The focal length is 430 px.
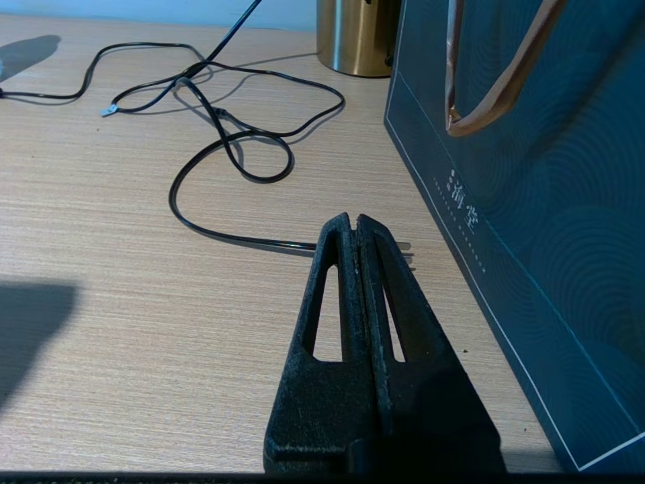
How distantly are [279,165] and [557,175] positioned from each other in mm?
226

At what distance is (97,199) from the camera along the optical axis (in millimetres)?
333

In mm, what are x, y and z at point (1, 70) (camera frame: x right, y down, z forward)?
(-337, -180, 452)

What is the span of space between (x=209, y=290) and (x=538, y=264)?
18.9cm

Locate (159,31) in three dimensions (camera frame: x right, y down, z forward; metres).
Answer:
(-0.202, -0.261, 0.540)

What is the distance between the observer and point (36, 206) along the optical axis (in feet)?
1.068

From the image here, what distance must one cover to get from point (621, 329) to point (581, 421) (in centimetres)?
5.5

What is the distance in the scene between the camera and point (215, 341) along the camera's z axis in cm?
25.3

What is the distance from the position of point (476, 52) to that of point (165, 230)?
22.9 cm

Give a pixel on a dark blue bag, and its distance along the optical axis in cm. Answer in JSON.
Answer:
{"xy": [592, 236], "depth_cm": 17.6}

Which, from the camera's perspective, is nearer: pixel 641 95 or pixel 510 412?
pixel 641 95

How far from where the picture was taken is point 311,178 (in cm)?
35.5

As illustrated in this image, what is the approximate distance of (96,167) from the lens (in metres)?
0.359

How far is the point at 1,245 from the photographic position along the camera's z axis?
29.8cm

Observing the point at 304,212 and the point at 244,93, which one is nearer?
the point at 304,212

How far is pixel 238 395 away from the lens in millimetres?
231

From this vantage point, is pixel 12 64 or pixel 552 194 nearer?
pixel 552 194

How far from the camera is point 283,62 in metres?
0.489
